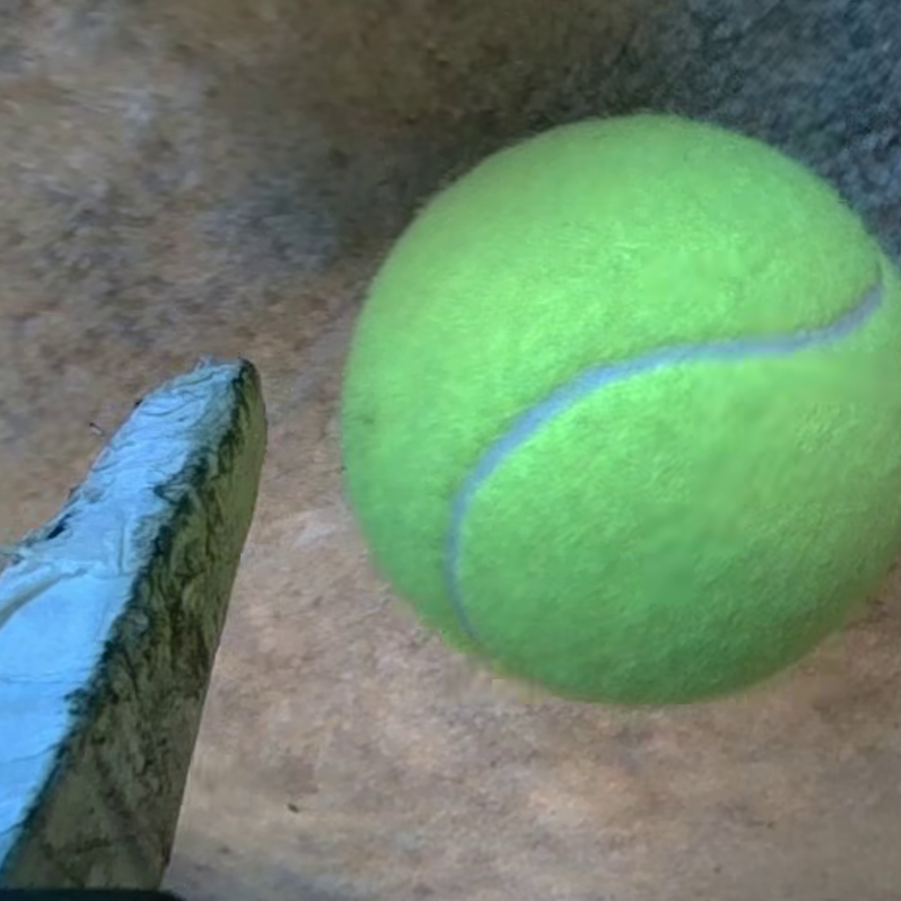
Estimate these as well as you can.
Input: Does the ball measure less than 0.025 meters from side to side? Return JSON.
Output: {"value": false}
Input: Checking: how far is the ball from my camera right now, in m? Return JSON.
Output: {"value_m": 0.091}
